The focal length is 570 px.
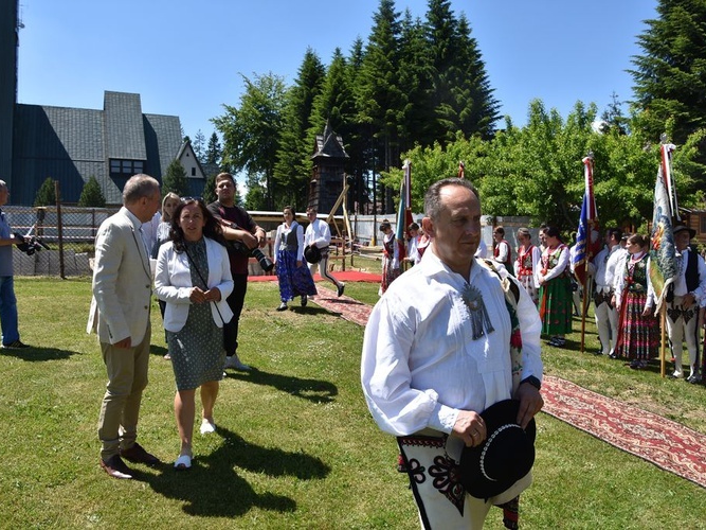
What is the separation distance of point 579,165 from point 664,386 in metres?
14.0

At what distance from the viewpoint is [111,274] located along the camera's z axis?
13.0 feet

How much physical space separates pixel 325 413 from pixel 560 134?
18193 mm

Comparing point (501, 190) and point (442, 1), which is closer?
point (501, 190)

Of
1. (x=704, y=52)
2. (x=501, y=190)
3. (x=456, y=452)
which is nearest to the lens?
(x=456, y=452)

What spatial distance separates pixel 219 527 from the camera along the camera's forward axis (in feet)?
11.7

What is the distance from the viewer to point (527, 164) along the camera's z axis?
21.1 meters

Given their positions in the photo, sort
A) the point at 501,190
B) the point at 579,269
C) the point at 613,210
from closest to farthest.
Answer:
the point at 579,269, the point at 613,210, the point at 501,190

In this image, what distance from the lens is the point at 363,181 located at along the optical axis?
5681 cm

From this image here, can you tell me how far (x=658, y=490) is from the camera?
428 cm

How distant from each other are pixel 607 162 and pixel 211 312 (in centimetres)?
1832

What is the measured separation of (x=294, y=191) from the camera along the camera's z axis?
5607 cm

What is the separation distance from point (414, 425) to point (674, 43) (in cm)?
3349

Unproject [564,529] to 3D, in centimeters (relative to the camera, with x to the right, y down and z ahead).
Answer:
(137, 171, 369)

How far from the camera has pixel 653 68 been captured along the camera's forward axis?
99.0 feet

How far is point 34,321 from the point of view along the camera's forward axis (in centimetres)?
969

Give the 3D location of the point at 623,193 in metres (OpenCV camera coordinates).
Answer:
(8.63, -2.28, 18.18)

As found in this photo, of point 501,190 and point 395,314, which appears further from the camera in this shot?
point 501,190

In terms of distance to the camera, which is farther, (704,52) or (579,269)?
(704,52)

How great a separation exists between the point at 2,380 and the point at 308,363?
350 centimetres

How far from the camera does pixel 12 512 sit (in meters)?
3.62

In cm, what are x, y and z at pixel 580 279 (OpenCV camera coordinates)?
(380, 24, 954)

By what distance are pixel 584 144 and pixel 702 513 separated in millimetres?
17899
